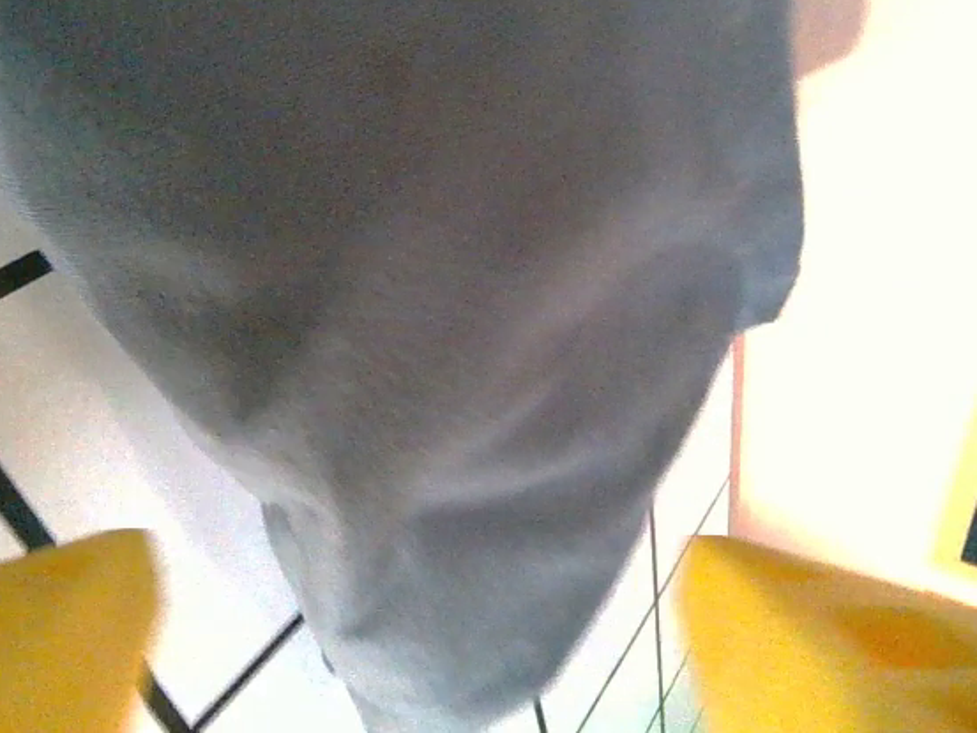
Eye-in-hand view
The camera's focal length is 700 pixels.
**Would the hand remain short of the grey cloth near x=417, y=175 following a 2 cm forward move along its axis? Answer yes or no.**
yes

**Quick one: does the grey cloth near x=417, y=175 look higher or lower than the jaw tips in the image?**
higher

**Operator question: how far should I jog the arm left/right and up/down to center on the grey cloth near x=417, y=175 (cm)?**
left 0.0 cm, up 4.4 cm

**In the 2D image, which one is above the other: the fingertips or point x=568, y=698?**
the fingertips

